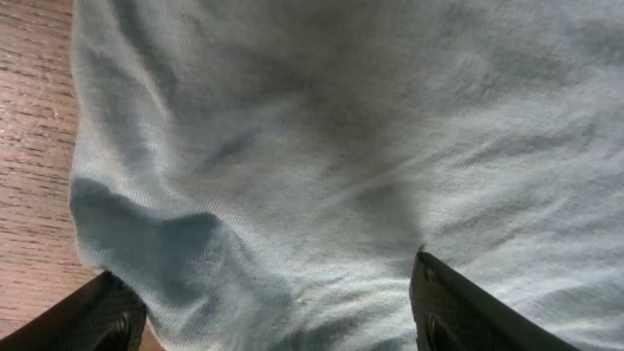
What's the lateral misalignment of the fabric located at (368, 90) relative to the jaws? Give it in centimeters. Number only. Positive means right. +1.7
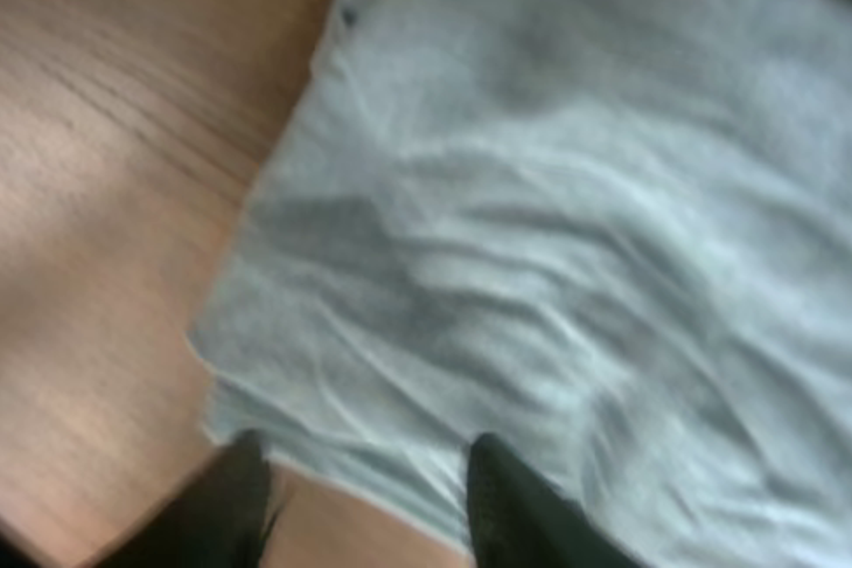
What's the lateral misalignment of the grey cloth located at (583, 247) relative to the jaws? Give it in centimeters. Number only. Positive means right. +6.6
